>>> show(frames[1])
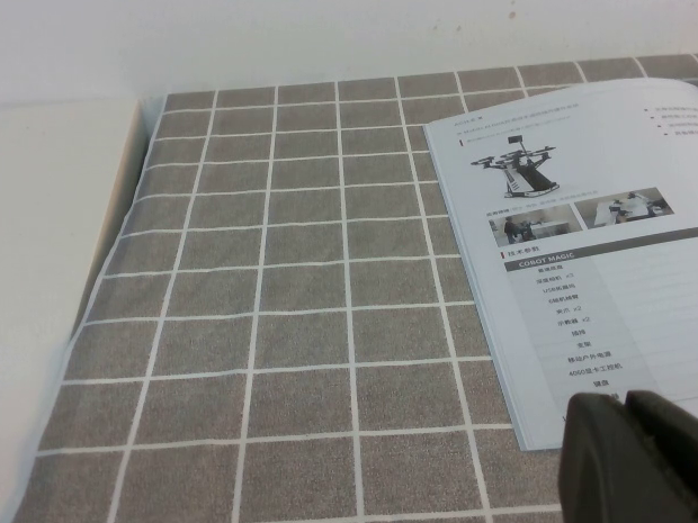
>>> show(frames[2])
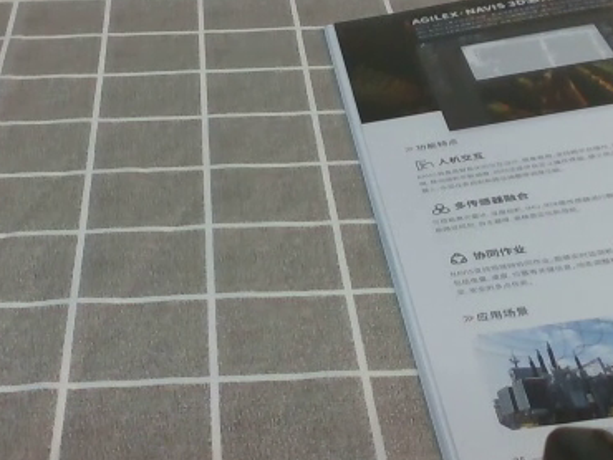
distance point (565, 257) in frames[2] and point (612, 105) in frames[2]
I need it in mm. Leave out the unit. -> 96
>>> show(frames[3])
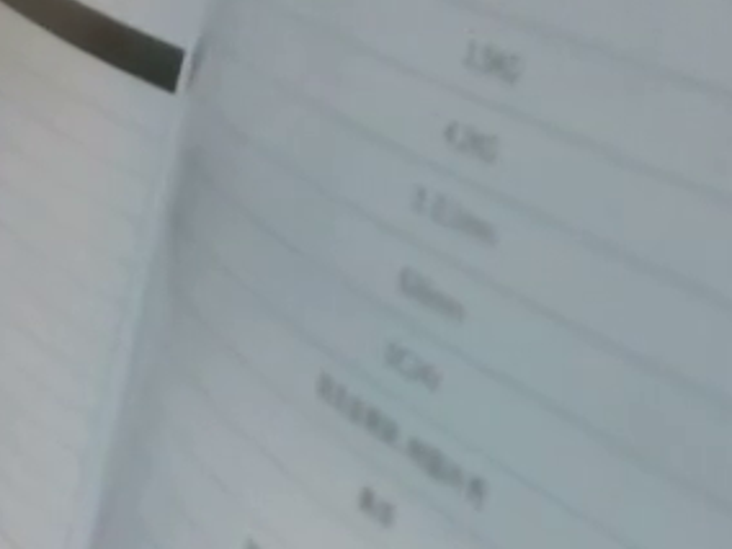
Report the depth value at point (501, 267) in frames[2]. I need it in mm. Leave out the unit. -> 361
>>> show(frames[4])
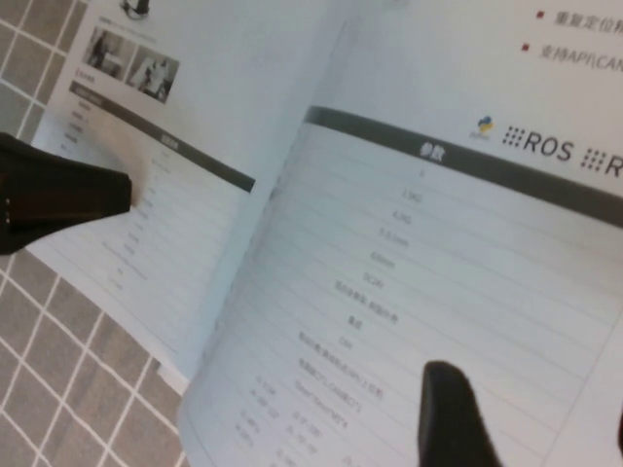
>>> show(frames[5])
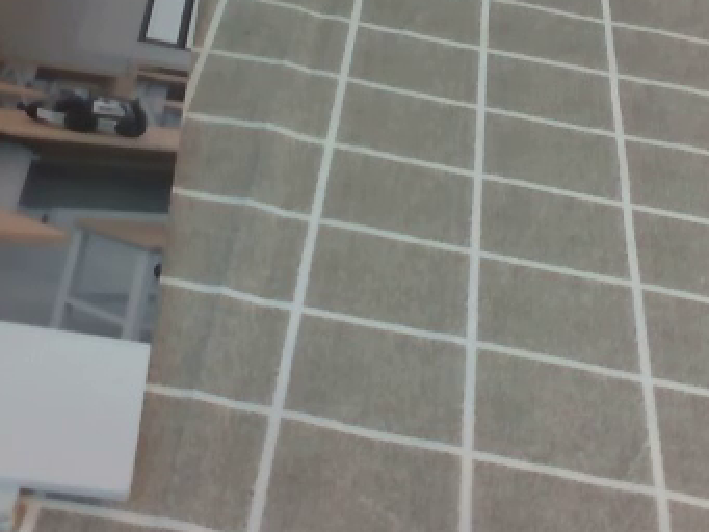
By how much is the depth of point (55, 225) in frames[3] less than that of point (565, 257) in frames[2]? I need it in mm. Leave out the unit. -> 59
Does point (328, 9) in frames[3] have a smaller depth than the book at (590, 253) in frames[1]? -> Yes
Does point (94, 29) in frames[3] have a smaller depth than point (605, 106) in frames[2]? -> Yes
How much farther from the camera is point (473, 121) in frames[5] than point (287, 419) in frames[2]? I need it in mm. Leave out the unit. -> 110
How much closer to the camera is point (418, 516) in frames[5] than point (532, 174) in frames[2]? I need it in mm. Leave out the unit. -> 104
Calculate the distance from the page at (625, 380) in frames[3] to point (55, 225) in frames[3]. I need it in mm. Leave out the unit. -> 171
